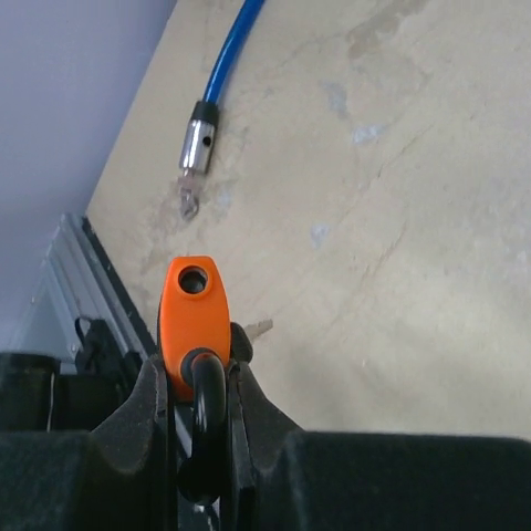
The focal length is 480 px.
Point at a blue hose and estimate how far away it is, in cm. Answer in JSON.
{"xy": [236, 30], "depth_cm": 41.0}
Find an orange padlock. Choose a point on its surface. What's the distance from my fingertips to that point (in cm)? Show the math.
Where the fingertips would meet: pixel (201, 357), depth ≈ 14.8 cm
Orange padlock: pixel (194, 325), depth ≈ 13.7 cm
Ahead = object depth - fingertip depth = 13.7 - 14.8 = -1.1 cm
Right of the fingertips ≈ -0.2 cm
Down from the fingertips ≈ -1.1 cm
Total distance = √(ahead² + right² + down²) = √((-1.1)² + (-0.2)² + (-1.1)²) = 1.6 cm
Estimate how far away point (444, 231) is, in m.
0.257
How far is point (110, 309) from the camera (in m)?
0.516
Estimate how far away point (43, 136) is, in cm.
57.9
